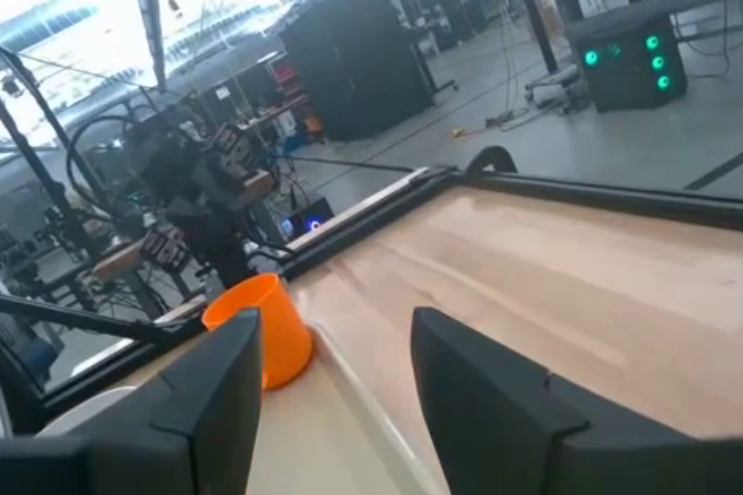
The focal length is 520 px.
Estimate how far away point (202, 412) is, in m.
0.06
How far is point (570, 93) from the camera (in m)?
3.63
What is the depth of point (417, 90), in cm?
500.6
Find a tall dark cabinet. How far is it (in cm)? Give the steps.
Position in the image: (346, 60)
Edge pixels: (303, 86), (406, 34)
Size in the image = √((406 − 303)² + (86 − 34)²) = 115 px
True size ≈ 108.9 cm
Depth = focal length × true size ÷ size in the image = 520 × 108.9 ÷ 115 = 492.4 cm
